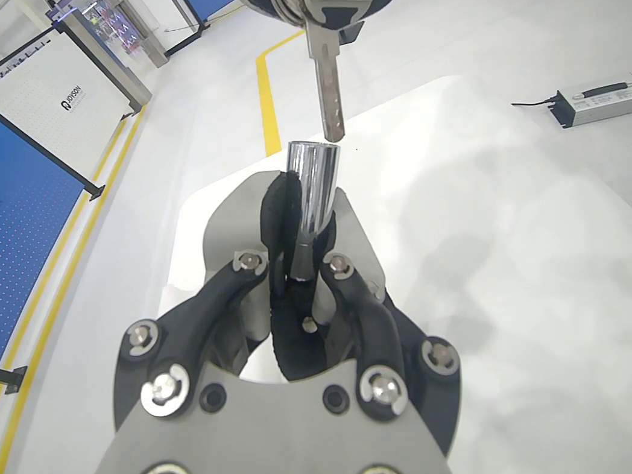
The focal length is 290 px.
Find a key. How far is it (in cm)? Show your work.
Location: (322, 41)
Opposite edges: (321, 26), (338, 140)
Span in the image = √((338 - 321)² + (140 - 26)²) = 115 px
Physical span ≈ 3.8 cm
Distance = focal length · physical span / span in the image = 290 · 3.8 / 115 = 9.6 cm
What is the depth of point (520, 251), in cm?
28.8
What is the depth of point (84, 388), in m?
1.256
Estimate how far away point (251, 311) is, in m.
0.090
